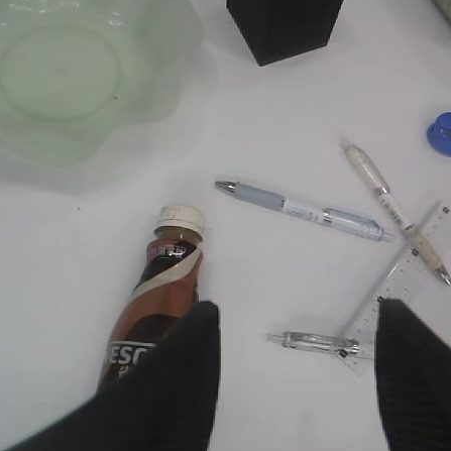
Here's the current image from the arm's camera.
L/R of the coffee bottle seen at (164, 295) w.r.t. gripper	left
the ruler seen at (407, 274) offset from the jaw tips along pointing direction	241 mm
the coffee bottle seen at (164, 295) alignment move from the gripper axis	left: 81 mm and down: 90 mm
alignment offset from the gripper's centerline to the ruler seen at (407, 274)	right: 87 mm and down: 117 mm
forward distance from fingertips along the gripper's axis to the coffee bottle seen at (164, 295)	166 mm
